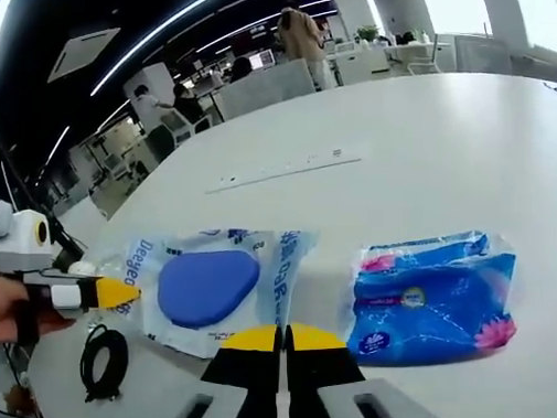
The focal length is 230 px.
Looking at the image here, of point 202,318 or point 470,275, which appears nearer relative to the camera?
point 470,275

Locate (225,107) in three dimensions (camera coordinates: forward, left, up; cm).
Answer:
(104.9, 25.8, 50.2)

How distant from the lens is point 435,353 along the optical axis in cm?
10.4

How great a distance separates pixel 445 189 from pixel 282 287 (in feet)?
0.73

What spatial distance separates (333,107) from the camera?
0.59 meters

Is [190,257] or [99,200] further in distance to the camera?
[99,200]

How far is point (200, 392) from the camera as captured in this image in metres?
0.05

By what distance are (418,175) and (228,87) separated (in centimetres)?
102.3

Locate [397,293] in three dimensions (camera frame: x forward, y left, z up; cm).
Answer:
(14.5, -8.7, -6.1)

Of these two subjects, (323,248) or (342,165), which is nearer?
(323,248)

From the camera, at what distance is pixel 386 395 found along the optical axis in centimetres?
4.5

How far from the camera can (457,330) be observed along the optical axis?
10.5 centimetres

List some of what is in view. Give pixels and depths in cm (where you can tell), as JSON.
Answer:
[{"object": "coiled black cable", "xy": [103, 351]}, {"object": "blue tissue pack", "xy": [431, 296], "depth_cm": 13.3}]

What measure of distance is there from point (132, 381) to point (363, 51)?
3.26 meters

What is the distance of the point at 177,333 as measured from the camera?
0.16 metres

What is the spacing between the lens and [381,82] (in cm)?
69.4

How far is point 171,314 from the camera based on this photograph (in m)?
0.17

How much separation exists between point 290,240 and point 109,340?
284mm
